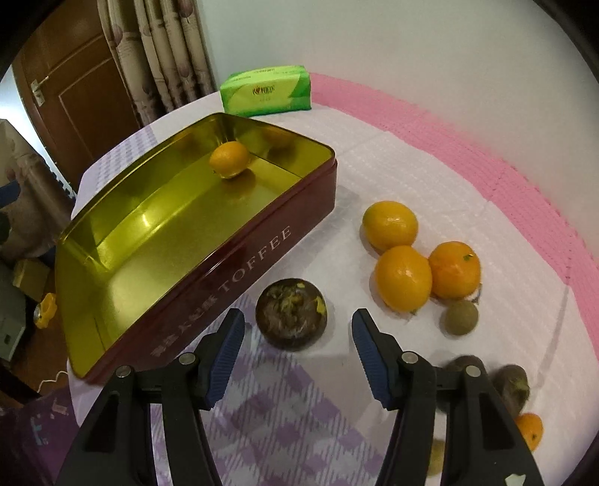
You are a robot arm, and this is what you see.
does the spot at pixel (425,83) exceed 70 cm in distance from the camera
(yes/no) -> No.
I want to know how far the spot at pixel (355,112) is from the camera. -> ~32.8 cm.
distance from the dark brown fruit at (291,313) to the spot at pixel (462,145)? -> ~36.6 cm.
Report the point-to-point distance between the spot at pixel (386,151) and the spot at pixel (355,112). -> ~12.7 cm.
